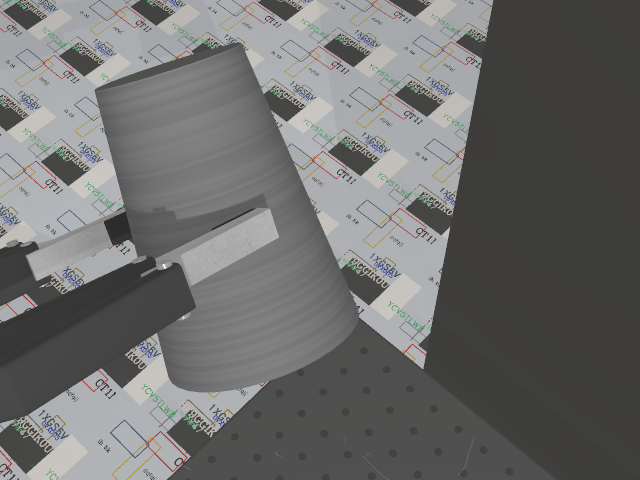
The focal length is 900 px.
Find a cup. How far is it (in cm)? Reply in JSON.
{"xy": [204, 177], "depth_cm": 30.6}
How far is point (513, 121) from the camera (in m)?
0.56
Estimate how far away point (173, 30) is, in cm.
202.2
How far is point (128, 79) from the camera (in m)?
0.32
